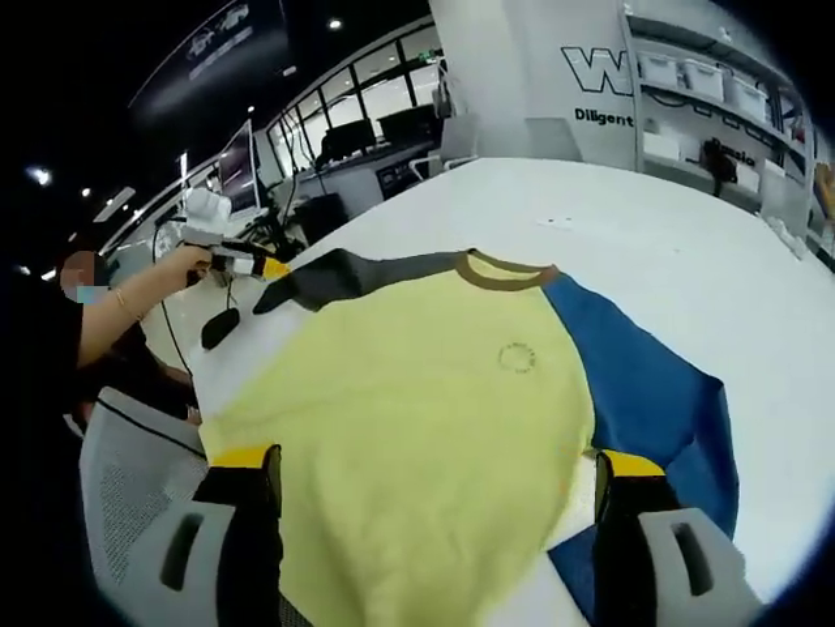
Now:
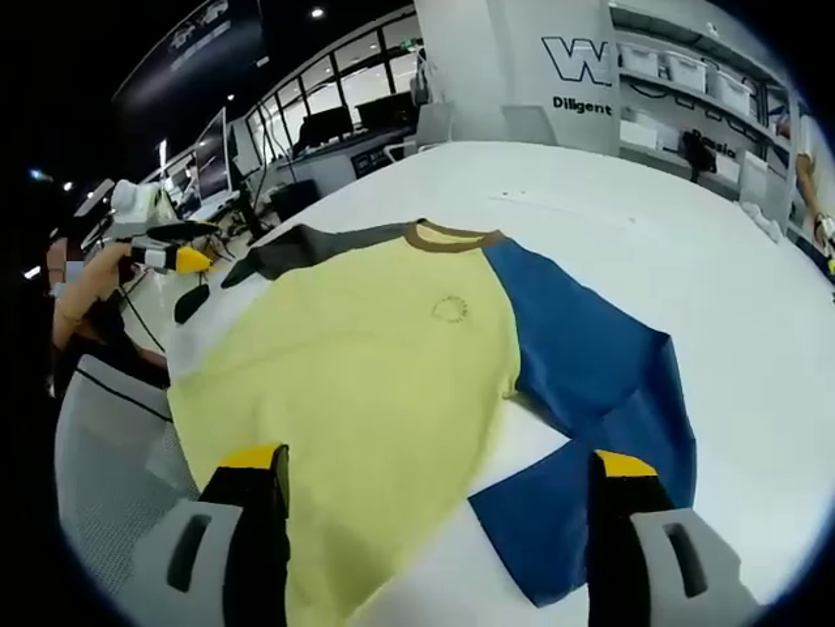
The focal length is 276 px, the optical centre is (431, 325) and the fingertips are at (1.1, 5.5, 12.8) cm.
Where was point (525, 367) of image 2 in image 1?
[599, 424]
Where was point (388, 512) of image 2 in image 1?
[466, 571]
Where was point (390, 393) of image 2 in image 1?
[462, 451]
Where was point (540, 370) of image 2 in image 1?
[612, 425]
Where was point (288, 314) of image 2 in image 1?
[335, 352]
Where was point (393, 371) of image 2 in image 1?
[463, 427]
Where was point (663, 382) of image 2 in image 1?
[715, 428]
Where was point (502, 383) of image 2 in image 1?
[579, 442]
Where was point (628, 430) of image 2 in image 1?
[685, 478]
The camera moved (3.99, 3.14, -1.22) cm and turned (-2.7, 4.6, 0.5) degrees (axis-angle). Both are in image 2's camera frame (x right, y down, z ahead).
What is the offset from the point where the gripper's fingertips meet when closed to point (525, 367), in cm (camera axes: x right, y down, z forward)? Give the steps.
Match in image 1: (599, 424)
Lens distortion: too large to triangulate
Estimated depth ~ 18.5 cm
Right of the camera ~ 6.6 cm
Down from the camera ~ 2.9 cm
From the fingertips = (right, down, depth) - fingertips = (6.6, 2.9, 18.5) - (1.1, 5.5, 12.8) = (5.5, -2.6, 5.7) cm
If I closed now, would that point be between the fingertips? no
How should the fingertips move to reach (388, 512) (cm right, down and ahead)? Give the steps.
Match in image 1: (466, 571)
Lens distortion: too large to triangulate
Estimated depth ~ 13.8 cm
Right of the camera ~ -2.6 cm
Down from the camera ~ 11.3 cm
From the fingertips = (right, down, depth) - fingertips = (-2.6, 11.3, 13.8) - (1.1, 5.5, 12.8) = (-3.7, 5.8, 1.0) cm
If I closed now, would that point be between the fingertips? no
